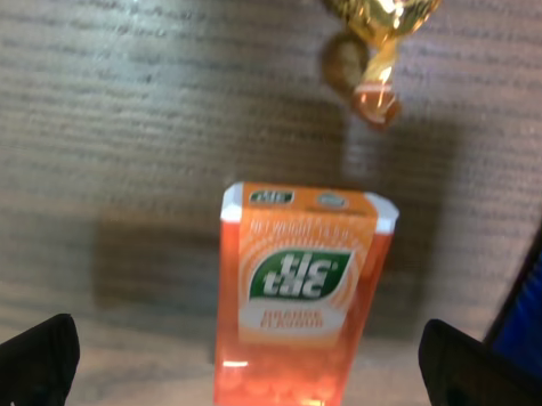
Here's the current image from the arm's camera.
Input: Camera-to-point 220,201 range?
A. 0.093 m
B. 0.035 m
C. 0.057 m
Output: A
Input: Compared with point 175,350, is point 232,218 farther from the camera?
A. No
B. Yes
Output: A
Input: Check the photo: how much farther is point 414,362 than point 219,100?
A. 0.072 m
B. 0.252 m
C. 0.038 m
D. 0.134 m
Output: C
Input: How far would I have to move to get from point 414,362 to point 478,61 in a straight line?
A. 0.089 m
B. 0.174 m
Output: A
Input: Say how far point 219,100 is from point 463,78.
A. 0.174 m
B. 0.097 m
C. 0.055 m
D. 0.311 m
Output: C
